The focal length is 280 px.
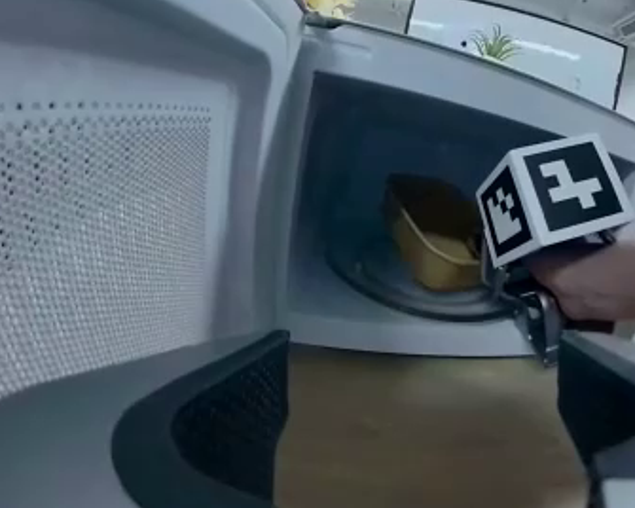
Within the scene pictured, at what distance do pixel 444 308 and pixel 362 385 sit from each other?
96 mm

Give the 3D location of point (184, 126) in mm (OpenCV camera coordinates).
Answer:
(-49, -42, 97)

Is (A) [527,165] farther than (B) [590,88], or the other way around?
(B) [590,88]

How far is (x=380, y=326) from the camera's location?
0.751ft

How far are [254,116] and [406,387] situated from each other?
0.724 feet

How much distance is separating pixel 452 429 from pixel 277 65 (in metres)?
0.256

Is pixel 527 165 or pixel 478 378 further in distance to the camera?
pixel 478 378

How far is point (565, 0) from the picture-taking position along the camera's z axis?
185.0 cm

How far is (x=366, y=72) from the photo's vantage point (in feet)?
0.496

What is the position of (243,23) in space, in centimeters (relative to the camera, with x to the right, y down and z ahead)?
(-3.2, -7.6, 8.4)

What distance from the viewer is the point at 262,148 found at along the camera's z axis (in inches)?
5.48

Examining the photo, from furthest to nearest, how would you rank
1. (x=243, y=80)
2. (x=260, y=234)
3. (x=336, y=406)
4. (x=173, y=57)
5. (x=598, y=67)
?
1. (x=598, y=67)
2. (x=336, y=406)
3. (x=260, y=234)
4. (x=243, y=80)
5. (x=173, y=57)

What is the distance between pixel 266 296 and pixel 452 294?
17.2cm

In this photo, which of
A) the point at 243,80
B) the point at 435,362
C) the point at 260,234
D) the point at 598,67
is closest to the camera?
the point at 243,80

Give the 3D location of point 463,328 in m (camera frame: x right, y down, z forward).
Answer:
(0.119, 0.069, 0.224)

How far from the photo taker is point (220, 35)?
79mm

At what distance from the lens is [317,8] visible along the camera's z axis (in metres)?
0.177

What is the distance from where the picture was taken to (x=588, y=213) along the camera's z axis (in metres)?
0.111

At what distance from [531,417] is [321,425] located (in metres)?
0.165

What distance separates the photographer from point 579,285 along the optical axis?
0.143 m

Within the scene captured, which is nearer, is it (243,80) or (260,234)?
(243,80)

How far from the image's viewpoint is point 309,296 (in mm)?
250

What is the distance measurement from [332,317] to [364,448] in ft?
0.317
